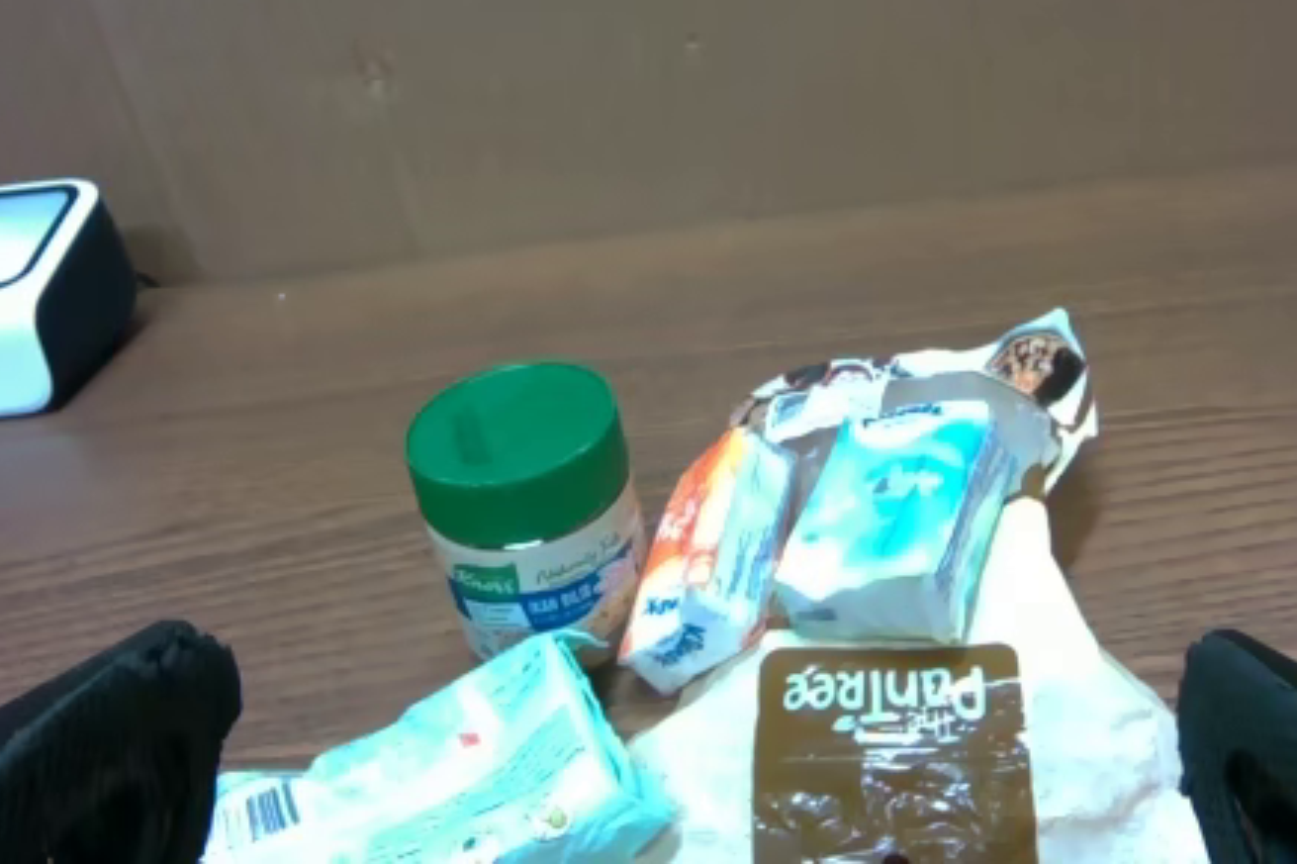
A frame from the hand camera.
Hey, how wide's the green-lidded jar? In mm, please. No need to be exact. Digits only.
60
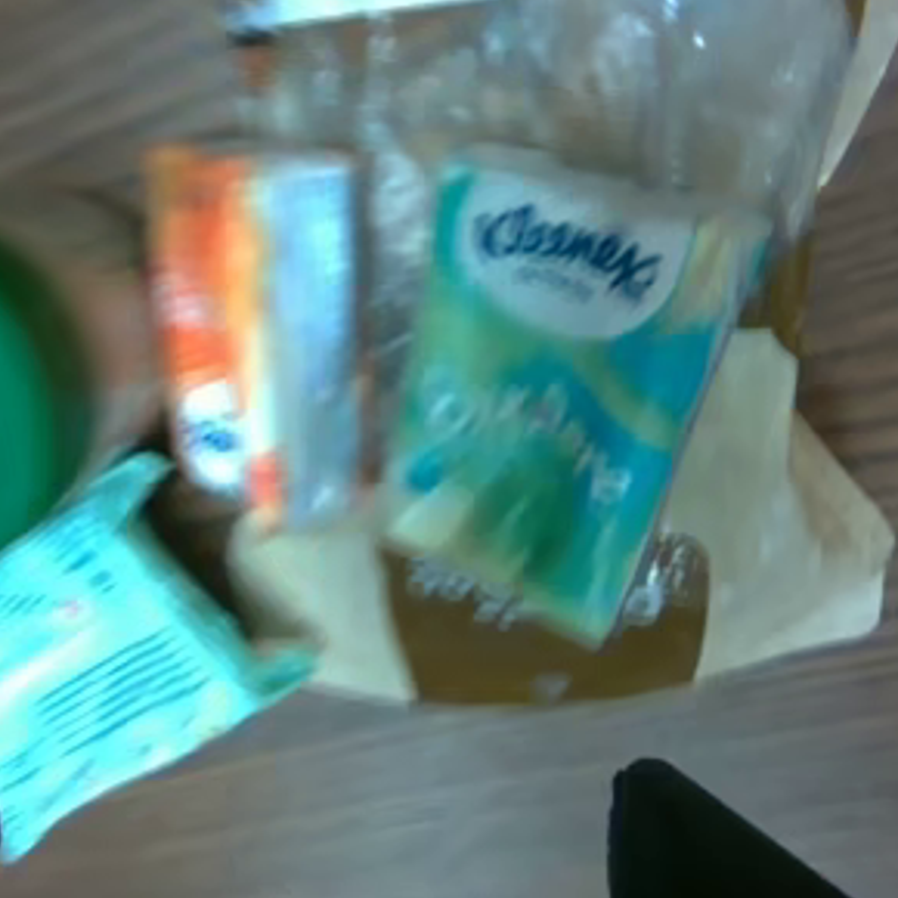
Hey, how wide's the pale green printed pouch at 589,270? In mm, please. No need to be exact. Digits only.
47
